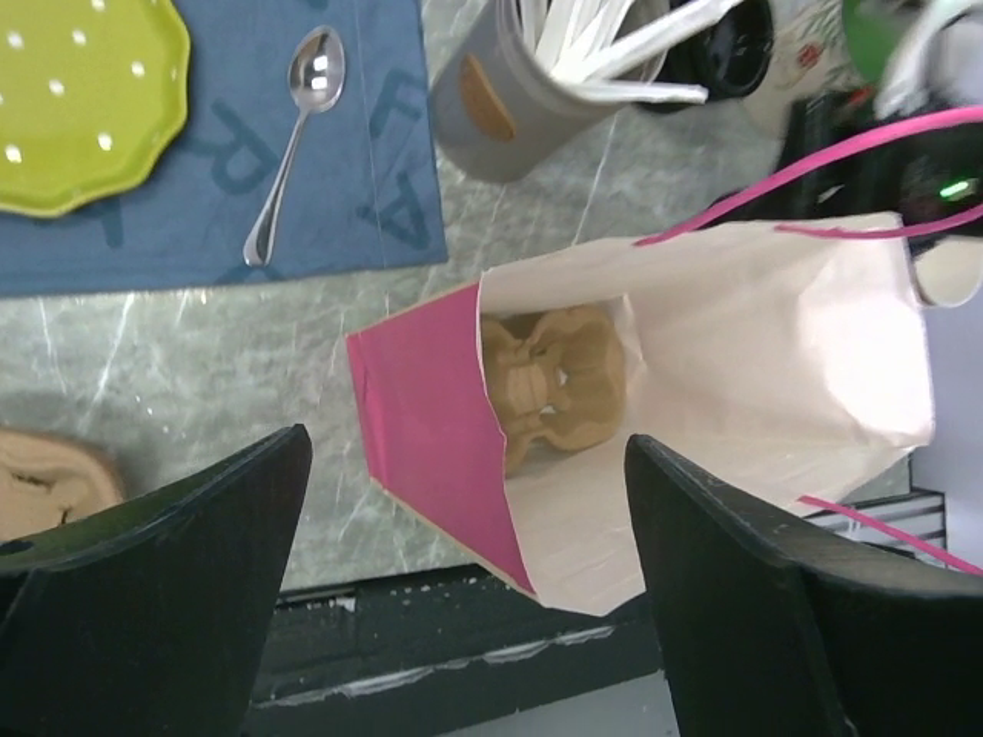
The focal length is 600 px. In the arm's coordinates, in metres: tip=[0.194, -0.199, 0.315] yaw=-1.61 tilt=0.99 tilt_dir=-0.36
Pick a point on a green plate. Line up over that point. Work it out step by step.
Green plate: pixel (94, 69)
Going straight down, the gripper lands at: (298, 407)
Gap right in the picture ≈ -0.127 m
Gap up in the picture ≈ 0.210 m
Picture right, in the arm's axes = (cos(yaw), sin(yaw)) = (cos(-1.61), sin(-1.61)) = (-0.039, -0.999)
Picture up, in the arm's axes = (-sin(yaw), cos(yaw)) = (0.999, -0.039)
Move = gap right × picture right + gap up × picture up = -0.127 × (-0.039, -0.999) + 0.210 × (0.999, -0.039) = (0.215, 0.119) m
Goal = tip + move = (0.194, -0.199) + (0.215, 0.119) = (0.409, -0.080) m
Length of the move = √(0.215² + 0.119²) = 0.246 m
Lined up before the move (within 0.02 m)? 0.246 ≥ 0.02, so no
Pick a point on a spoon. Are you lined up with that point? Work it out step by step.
Spoon: pixel (315, 77)
Going straight down, the gripper lands at: (298, 407)
Gap right in the picture ≈ 0.004 m
Gap up in the picture ≈ 0.231 m
Picture right, in the arm's axes = (cos(yaw), sin(yaw)) = (cos(-1.61), sin(-1.61)) = (-0.039, -0.999)
Picture up, in the arm's axes = (-sin(yaw), cos(yaw)) = (0.999, -0.039)
Move = gap right × picture right + gap up × picture up = 0.004 × (-0.039, -0.999) + 0.231 × (0.999, -0.039) = (0.231, -0.013) m
Goal = tip + move = (0.194, -0.199) + (0.231, -0.013) = (0.425, -0.212) m
Length of the move = √(0.231² + (-0.013)²) = 0.231 m
Lined up (within 0.02 m)? 0.231 ≥ 0.02, so no
